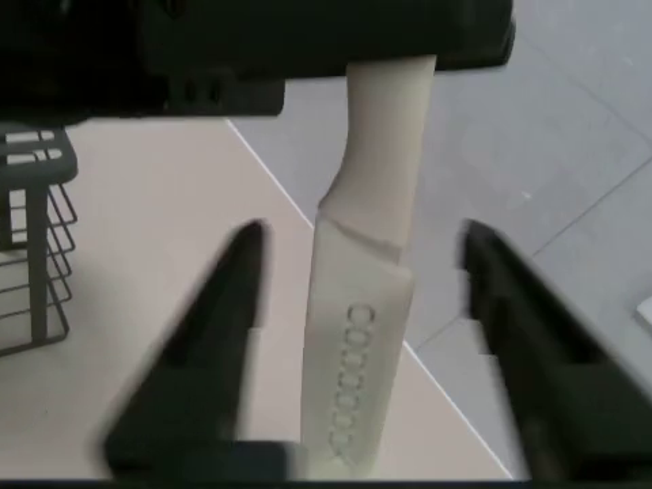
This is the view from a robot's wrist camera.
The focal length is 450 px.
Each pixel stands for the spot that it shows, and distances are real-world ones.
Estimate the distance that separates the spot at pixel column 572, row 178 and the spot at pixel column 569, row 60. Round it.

5 in

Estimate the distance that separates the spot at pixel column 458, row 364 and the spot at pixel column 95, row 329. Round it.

18 in

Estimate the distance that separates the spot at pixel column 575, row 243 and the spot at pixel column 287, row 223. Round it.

14 in

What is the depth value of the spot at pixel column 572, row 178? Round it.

19 in

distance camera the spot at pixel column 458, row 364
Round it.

24 in

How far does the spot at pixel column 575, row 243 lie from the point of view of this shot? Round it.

19 in

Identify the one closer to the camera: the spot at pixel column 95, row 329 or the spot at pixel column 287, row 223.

The spot at pixel column 95, row 329

